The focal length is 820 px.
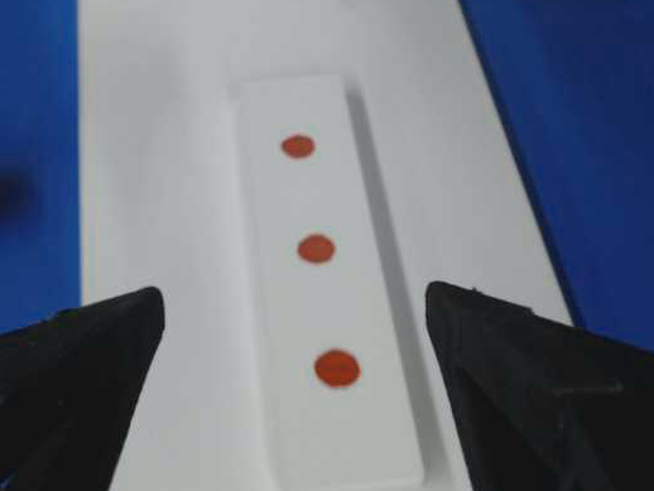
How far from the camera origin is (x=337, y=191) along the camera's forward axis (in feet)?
1.310

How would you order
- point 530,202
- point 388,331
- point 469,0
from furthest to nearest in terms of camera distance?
point 469,0
point 530,202
point 388,331

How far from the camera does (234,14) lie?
486mm

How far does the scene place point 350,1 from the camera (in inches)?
19.42

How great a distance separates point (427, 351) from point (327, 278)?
0.056 metres

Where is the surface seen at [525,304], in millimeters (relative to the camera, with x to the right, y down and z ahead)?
(93, 28, 387)

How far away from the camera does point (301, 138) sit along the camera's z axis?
1.367 ft

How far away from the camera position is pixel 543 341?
10.5 centimetres

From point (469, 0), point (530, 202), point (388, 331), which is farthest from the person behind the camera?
point (469, 0)

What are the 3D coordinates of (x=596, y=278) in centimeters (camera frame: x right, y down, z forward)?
(12.9, 1.6, 39.9)

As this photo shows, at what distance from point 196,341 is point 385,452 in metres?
0.101

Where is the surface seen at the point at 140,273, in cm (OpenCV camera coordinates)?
(-8.9, 1.3, 39.1)

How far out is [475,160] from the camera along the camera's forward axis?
0.431 m

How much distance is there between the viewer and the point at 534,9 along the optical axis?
49.6 cm

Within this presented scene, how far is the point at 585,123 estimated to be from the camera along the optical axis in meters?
0.450

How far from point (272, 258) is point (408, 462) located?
112mm

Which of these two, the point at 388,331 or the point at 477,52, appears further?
the point at 477,52

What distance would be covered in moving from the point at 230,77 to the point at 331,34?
66mm

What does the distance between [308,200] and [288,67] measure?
105mm

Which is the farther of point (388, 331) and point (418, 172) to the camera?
point (418, 172)

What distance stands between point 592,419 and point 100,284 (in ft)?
1.088

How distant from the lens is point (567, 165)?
0.435m
